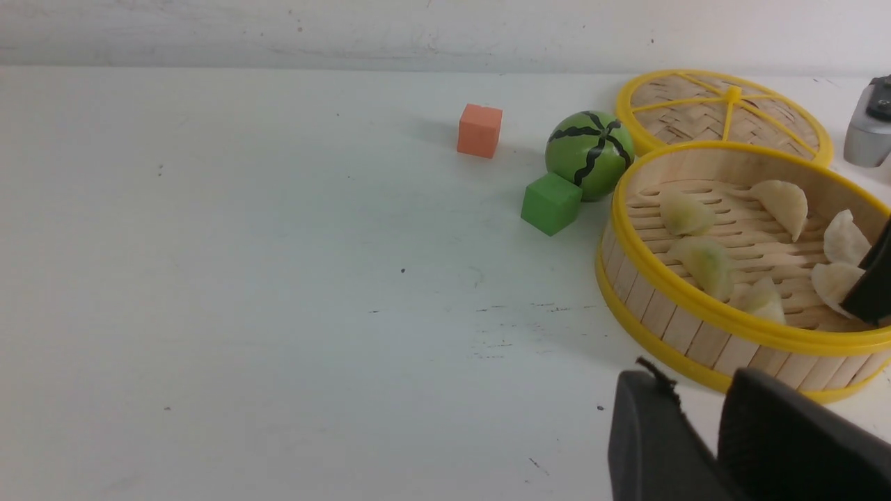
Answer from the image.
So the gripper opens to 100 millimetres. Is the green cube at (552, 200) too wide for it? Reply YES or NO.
NO
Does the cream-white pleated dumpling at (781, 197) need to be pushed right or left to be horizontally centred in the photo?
Left
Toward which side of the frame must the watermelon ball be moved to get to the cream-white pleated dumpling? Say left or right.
Right
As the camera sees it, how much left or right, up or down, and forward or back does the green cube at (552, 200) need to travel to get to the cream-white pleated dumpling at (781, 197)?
185 millimetres right, 3 millimetres up and 2 millimetres forward
